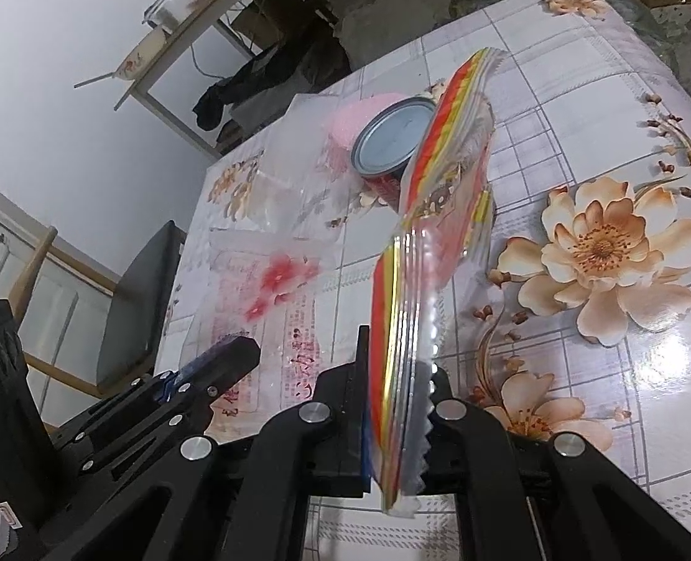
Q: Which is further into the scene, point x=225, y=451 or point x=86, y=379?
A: point x=86, y=379
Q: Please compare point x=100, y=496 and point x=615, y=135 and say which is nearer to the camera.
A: point x=100, y=496
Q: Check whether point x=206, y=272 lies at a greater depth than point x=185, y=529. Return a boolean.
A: true
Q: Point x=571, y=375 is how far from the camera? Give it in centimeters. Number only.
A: 17.5
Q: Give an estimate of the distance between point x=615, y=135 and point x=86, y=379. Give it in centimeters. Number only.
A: 188.2
